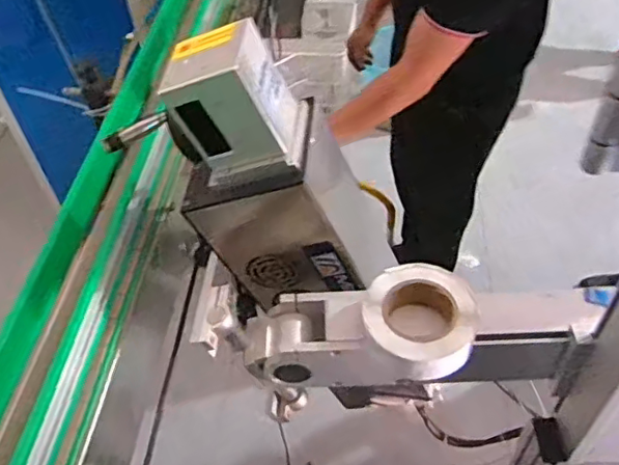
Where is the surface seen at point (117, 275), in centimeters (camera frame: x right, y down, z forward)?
(-25.2, 5.7, 79.3)

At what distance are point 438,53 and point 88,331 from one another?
3.162 feet

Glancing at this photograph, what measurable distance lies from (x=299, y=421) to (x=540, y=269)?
1.01 meters

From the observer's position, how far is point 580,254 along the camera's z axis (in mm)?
1965

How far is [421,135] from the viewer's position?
159.3cm

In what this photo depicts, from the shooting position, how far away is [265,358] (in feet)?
2.45

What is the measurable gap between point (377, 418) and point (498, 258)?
808 millimetres

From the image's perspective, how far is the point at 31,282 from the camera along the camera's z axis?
0.75m

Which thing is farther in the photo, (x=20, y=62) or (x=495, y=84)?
(x=20, y=62)

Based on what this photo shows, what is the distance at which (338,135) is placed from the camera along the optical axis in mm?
1763

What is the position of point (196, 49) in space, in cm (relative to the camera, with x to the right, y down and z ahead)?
(-12.2, -19.7, 65.1)

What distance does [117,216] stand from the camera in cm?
80.8

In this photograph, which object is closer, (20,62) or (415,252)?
(20,62)

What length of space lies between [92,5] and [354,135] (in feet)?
2.46

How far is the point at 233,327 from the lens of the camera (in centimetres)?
72.9

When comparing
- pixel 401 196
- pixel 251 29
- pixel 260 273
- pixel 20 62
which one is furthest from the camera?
pixel 401 196

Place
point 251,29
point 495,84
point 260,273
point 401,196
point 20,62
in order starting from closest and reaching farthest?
point 251,29 → point 260,273 → point 495,84 → point 20,62 → point 401,196

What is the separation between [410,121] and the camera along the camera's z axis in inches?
62.47

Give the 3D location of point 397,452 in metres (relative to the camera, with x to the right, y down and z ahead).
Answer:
(0.239, 0.593, 1.630)

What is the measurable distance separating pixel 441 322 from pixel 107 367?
1.375 feet

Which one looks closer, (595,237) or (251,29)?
(251,29)

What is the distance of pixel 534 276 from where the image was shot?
82.03 inches

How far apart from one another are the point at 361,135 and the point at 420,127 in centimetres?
20.0
